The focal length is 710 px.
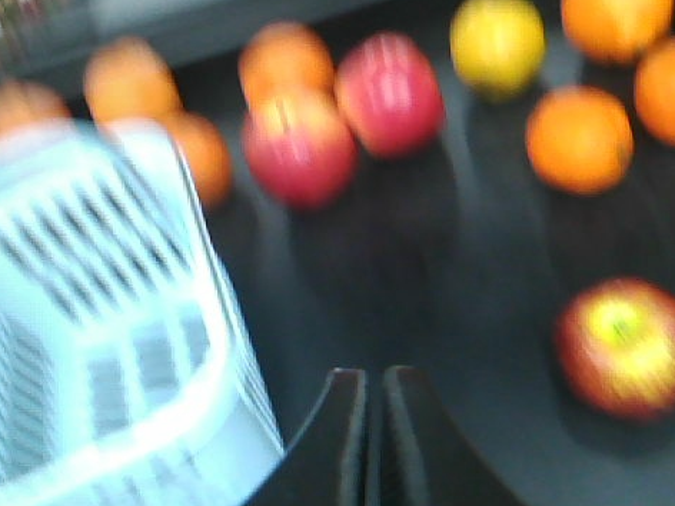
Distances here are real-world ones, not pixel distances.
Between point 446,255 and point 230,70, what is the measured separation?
0.39 meters

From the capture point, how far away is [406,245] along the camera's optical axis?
1.863 feet

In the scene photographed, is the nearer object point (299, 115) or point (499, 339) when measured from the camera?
point (499, 339)

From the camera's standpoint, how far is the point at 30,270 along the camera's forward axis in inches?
21.85

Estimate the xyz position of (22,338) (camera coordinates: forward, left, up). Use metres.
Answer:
(0.564, 0.238, -0.065)

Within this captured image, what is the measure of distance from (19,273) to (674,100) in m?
0.49

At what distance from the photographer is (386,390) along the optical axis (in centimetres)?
11.2

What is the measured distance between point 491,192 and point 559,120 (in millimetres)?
85

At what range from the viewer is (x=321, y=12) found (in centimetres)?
76.5

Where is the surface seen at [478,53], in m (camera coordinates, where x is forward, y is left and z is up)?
(0.621, -0.122, 0.174)

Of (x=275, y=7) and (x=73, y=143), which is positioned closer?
(x=73, y=143)

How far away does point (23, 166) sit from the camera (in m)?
0.52

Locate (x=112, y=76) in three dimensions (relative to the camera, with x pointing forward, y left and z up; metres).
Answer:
(0.758, 0.231, 0.182)

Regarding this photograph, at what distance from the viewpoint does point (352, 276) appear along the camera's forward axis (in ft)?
1.85

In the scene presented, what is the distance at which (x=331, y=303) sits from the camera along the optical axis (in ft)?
1.81

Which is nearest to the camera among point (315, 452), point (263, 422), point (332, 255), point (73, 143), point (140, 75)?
point (315, 452)

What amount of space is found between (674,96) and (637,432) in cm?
24.6

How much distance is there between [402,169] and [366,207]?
0.05 metres

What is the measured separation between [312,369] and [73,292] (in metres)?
0.21

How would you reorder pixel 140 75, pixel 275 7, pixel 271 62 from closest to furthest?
pixel 271 62 → pixel 140 75 → pixel 275 7

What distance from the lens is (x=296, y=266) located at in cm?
59.2

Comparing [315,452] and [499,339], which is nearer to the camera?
[315,452]

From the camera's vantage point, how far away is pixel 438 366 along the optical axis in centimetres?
48.6
